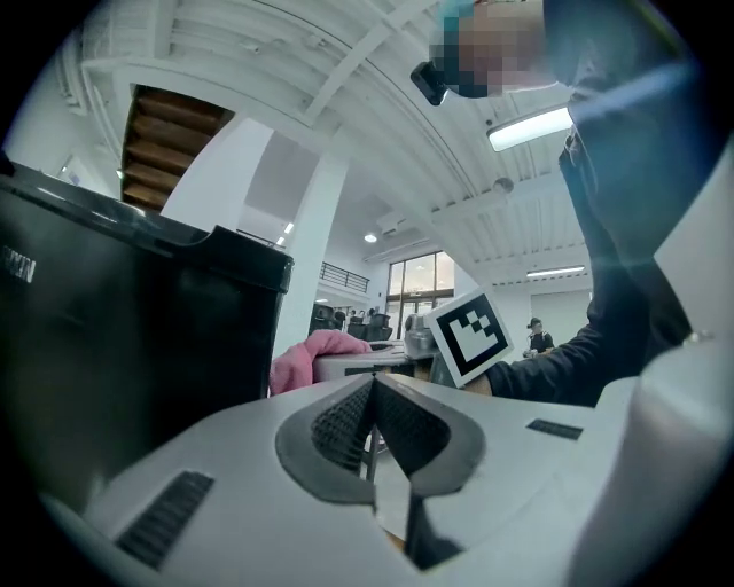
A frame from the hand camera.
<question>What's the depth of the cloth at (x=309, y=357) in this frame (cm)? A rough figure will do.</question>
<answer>about 14cm</answer>
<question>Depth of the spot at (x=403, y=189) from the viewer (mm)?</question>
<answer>about 1844mm</answer>
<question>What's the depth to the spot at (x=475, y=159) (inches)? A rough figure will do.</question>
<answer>about 54in</answer>
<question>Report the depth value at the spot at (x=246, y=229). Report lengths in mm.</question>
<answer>about 5182mm</answer>
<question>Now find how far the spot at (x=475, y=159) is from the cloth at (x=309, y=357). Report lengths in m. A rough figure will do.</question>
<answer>about 2.17m</answer>
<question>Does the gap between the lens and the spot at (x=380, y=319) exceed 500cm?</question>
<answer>no</answer>
